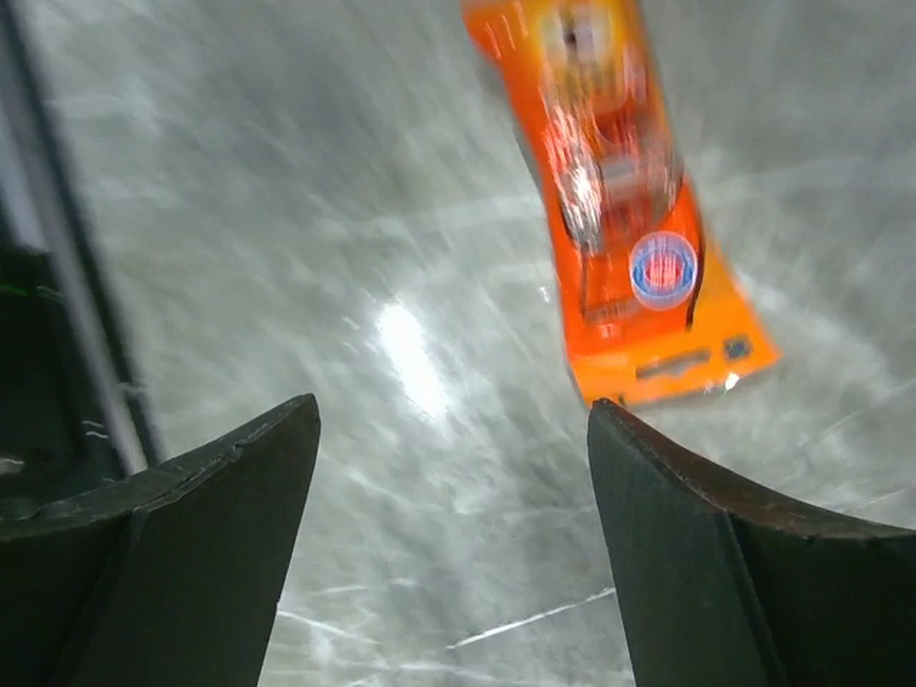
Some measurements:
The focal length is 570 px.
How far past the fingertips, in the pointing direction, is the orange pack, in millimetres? 61 mm or so.
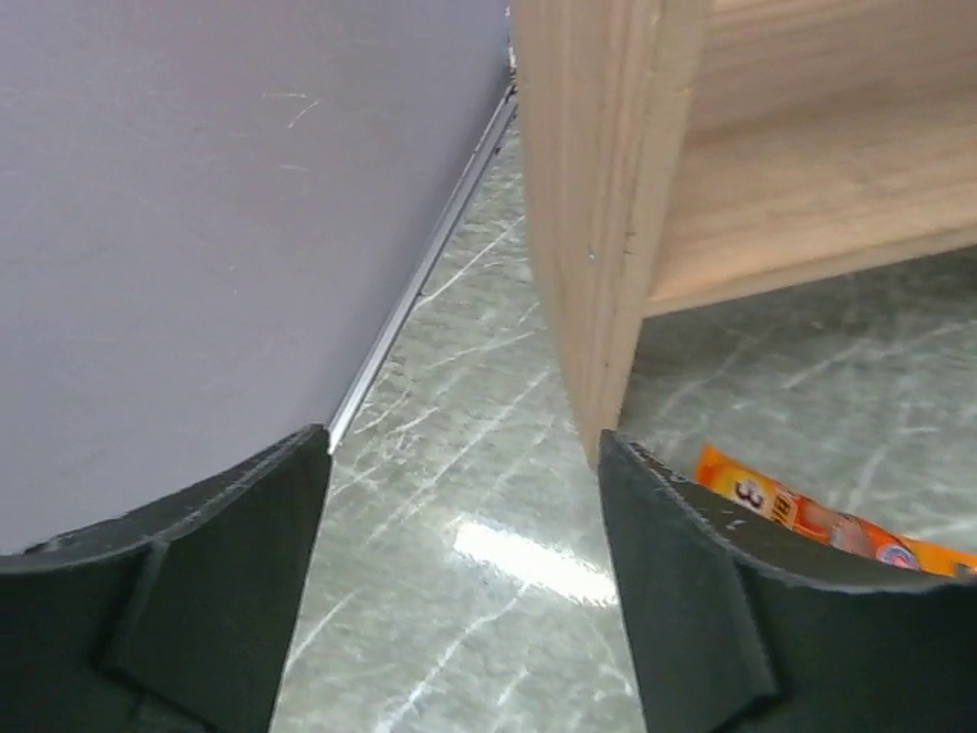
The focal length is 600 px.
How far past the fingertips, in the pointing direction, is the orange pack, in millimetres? 119 mm or so.
